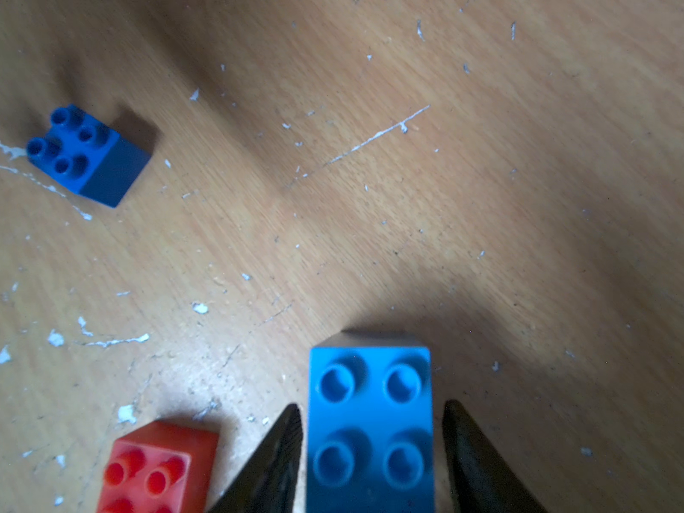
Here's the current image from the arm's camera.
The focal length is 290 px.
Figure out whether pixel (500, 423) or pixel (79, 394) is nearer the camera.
pixel (500, 423)

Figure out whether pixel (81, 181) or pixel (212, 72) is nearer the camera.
pixel (81, 181)

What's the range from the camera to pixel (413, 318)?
~128 mm

